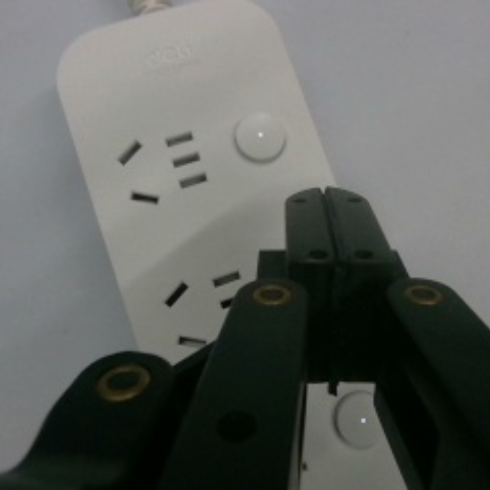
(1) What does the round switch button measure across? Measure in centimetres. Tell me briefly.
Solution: In reality, the round switch button is 1.4 cm wide.
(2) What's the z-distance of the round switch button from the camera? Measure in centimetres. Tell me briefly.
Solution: From where the picture was taken, the round switch button is about 12.9 cm away.
